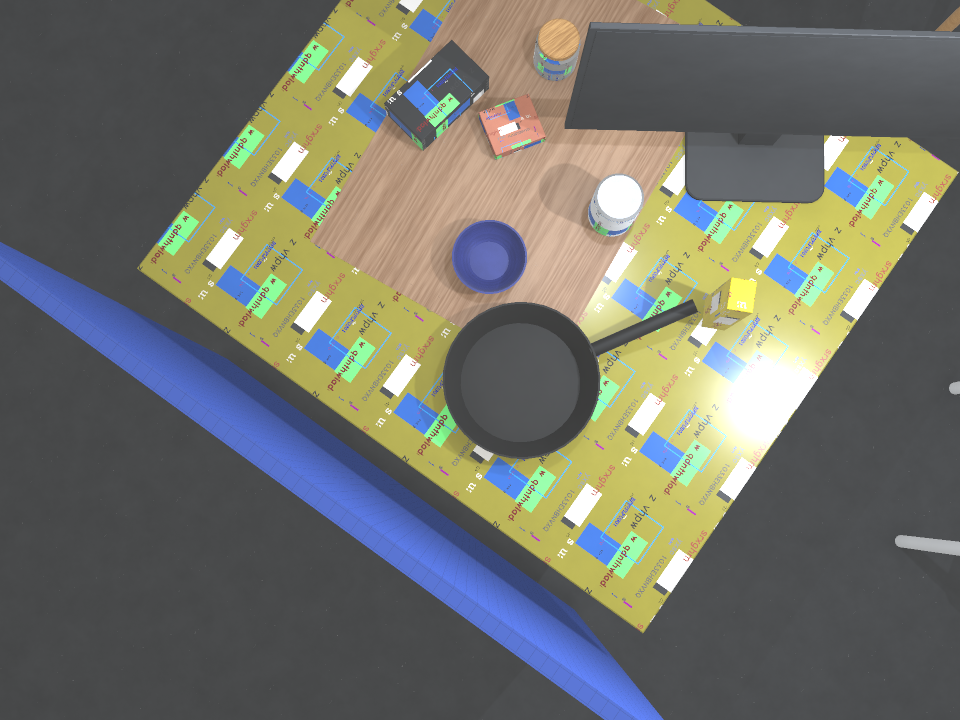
In camera coordinates, the spot at (479, 284) has a depth of 179 cm.
The distance from the camera to the pan seen at (530, 376) is 178 cm.
The bowl seen at (489, 256) and the can seen at (615, 204) sit about 22 cm from each other.
When the can seen at (615, 204) and the spot at (824, 15) are compared by distance to the camera, the closer is the can seen at (615, 204).
The estimated depth of the bowl seen at (489, 256) from the camera is 180 cm.
A straight line from the jar seen at (556, 49) to the spot at (475, 245) would be 32 cm long.
The range from the camera to the jar seen at (556, 49) is 174 cm.
In camera coordinates, the spot at (516, 119) has a depth of 180 cm.
